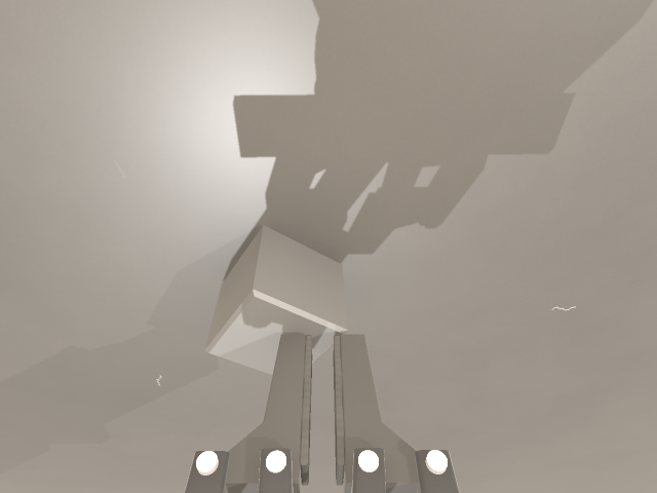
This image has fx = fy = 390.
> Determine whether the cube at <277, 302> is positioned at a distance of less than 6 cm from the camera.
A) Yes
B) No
B
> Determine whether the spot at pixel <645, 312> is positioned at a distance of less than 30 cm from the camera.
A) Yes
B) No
A
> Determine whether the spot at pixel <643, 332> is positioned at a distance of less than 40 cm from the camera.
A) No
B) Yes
B
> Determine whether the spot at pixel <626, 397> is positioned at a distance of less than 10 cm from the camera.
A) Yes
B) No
B
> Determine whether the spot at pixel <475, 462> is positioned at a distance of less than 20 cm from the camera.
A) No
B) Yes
A
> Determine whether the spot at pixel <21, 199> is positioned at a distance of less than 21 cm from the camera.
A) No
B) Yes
B
